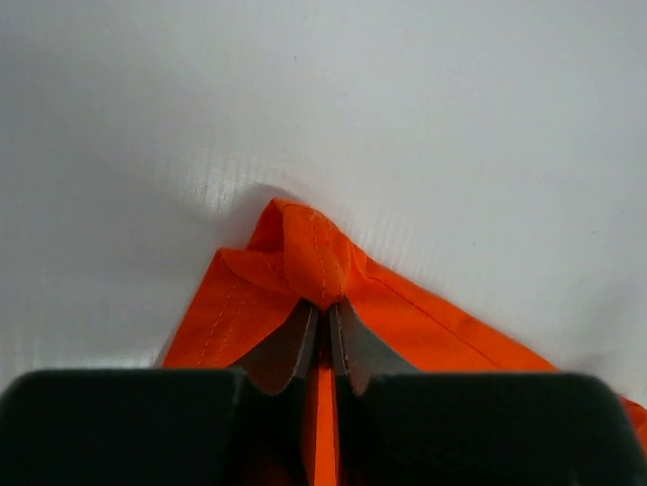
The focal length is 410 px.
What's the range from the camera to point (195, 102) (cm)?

12.3 centimeters

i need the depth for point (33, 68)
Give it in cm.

10.3 centimeters

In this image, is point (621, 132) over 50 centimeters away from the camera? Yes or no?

no

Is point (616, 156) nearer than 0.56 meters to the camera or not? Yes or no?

yes

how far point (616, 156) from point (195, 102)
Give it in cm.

25.5 centimeters

